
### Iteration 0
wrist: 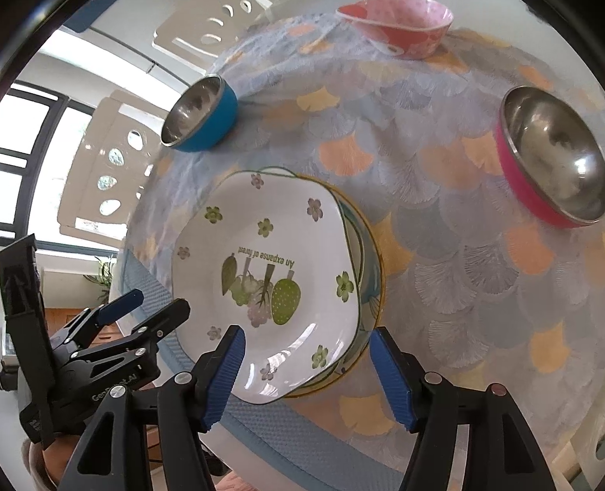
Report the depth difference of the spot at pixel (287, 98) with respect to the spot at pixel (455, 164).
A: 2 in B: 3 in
B: 3 in
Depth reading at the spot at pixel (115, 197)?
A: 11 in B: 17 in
B: 17 in
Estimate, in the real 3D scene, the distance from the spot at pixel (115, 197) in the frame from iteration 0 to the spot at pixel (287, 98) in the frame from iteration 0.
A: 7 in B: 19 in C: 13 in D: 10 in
B: 19 in

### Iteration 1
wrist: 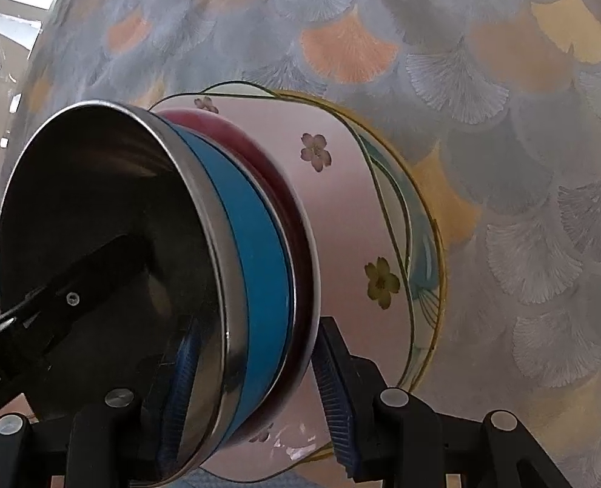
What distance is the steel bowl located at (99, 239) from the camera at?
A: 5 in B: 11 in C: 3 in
A: 5 in
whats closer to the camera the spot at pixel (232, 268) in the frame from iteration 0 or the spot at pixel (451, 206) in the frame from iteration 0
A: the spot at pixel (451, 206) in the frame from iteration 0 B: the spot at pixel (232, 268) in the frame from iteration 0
A: the spot at pixel (451, 206) in the frame from iteration 0
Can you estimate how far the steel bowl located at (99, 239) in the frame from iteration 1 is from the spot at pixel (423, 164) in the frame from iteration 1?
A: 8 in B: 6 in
B: 6 in
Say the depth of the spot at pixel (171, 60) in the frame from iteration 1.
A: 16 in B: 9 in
B: 9 in
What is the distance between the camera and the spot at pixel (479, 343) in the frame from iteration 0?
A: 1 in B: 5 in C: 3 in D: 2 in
B: 5 in
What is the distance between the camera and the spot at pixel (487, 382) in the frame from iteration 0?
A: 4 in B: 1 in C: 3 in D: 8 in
A: 4 in
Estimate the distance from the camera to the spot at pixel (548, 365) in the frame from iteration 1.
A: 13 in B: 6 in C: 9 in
B: 6 in
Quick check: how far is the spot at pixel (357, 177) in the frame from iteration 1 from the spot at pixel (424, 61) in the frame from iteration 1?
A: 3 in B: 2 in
A: 3 in
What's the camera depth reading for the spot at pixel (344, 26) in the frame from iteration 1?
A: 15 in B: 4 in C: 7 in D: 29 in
C: 7 in
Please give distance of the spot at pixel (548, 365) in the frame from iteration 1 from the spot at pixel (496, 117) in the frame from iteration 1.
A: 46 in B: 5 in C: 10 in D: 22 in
B: 5 in
